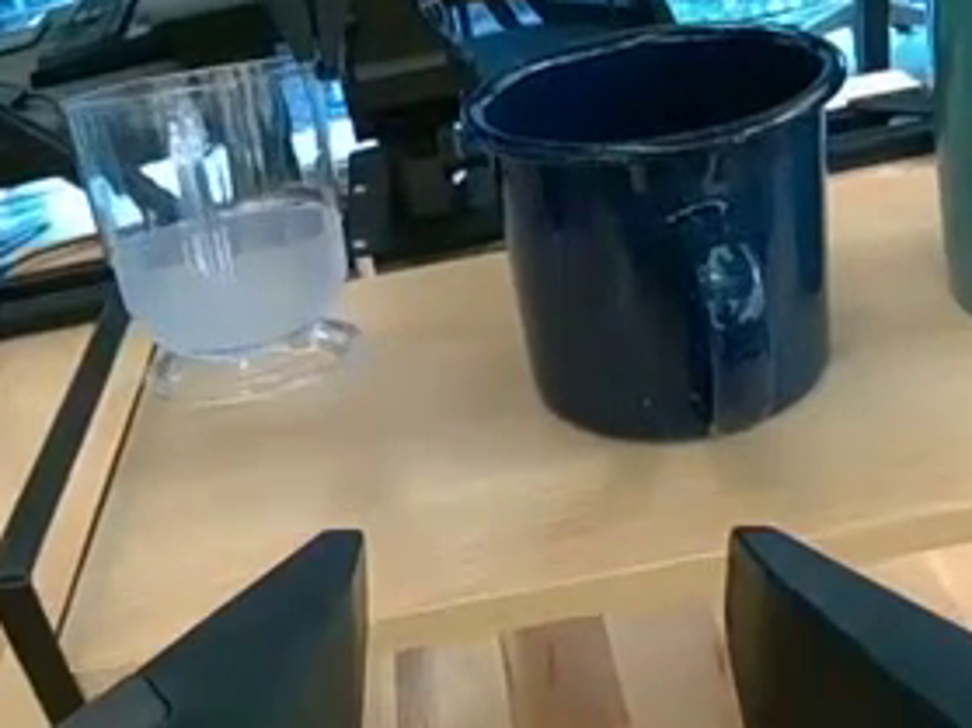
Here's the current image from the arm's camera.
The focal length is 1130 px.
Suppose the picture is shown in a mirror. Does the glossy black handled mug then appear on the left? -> yes
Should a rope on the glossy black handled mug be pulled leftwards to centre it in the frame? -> yes
